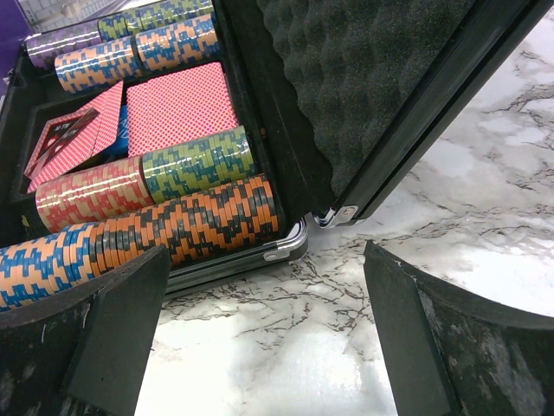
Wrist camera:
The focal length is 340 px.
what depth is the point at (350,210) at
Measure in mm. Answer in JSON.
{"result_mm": 165}

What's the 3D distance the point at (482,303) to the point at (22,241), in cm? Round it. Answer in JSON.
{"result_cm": 28}

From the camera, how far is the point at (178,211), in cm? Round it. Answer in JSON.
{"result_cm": 19}

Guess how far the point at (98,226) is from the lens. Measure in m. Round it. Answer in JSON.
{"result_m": 0.19}

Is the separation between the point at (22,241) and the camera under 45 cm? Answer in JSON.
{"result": true}

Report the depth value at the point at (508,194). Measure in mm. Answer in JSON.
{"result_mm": 220}

